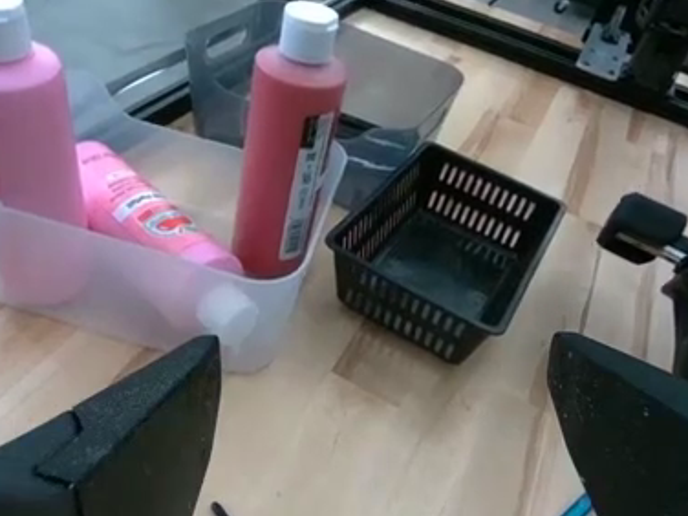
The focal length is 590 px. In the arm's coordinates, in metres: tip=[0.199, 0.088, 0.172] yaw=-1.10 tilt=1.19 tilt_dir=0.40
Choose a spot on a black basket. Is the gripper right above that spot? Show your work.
Black basket: at (440, 247)
Where the gripper would land: below the image
Error right in the image ~ 0.098 m
Error up in the image ~ 0.253 m
Image right, in the arm's axes = (cos(yaw), sin(yaw)) = (cos(-1.10), sin(-1.10)) = (0.454, -0.891)
Image up, in the arm's axes = (-sin(yaw), cos(yaw)) = (0.891, 0.454)
Move = error right * image right + error up * image up = 0.098 * (0.454, -0.891) + 0.253 * (0.891, 0.454) = (0.270, 0.028) m
Goal = tip + move = (0.199, 0.088) + (0.270, 0.028) = (0.469, 0.116) m
Distance to move = sqrt(0.270**2 + 0.028**2) = 0.271 m
Lined up (within 0.02 m)? 0.271 >= 0.02, so no
